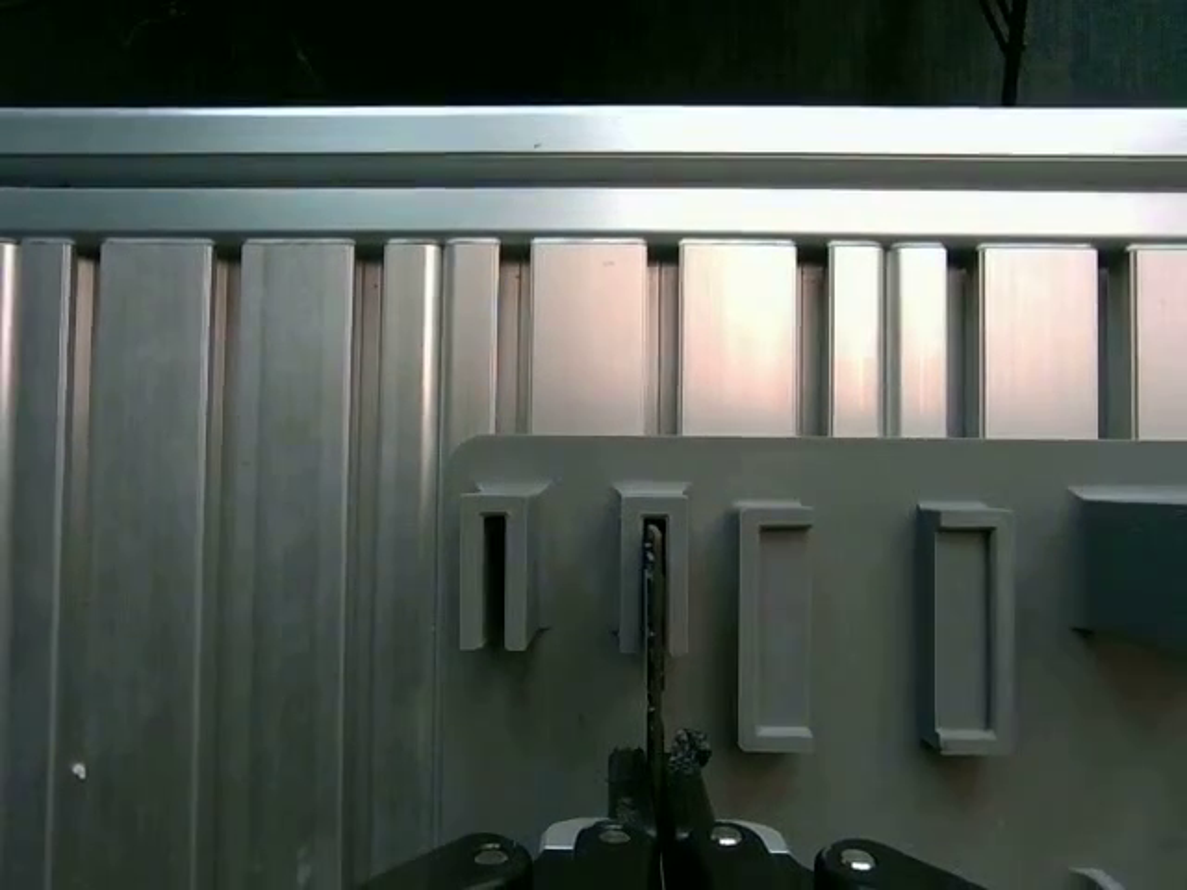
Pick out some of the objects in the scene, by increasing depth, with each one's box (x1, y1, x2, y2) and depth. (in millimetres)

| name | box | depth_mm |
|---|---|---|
| dark gray block | [1076, 488, 1187, 653] | 166 |
| dark gray block | [618, 482, 688, 656] | 169 |
| dark gray block | [458, 482, 547, 651] | 171 |
| dark gray block | [916, 502, 1015, 755] | 177 |
| dark gray block | [736, 502, 812, 753] | 178 |
| gray plastic board | [438, 438, 1187, 888] | 185 |

